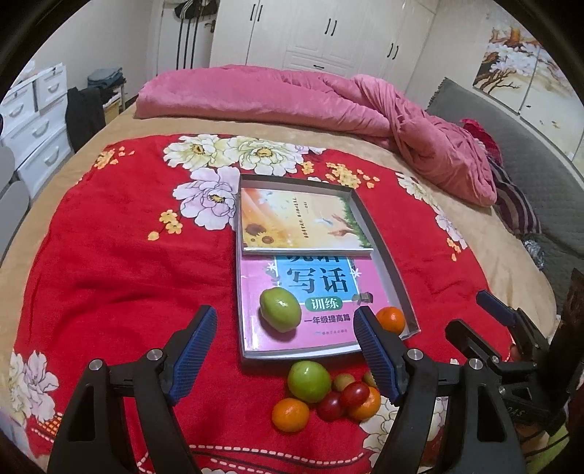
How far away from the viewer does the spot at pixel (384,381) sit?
It's about 0.070 metres away.
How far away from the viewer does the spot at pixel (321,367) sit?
It's about 0.200 metres away.
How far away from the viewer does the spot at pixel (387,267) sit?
It's about 0.325 metres away.
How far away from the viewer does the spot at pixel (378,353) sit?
It's about 0.079 metres away.
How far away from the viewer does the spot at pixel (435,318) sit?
It's about 0.298 metres away.
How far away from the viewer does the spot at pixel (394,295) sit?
It's about 0.300 metres away.
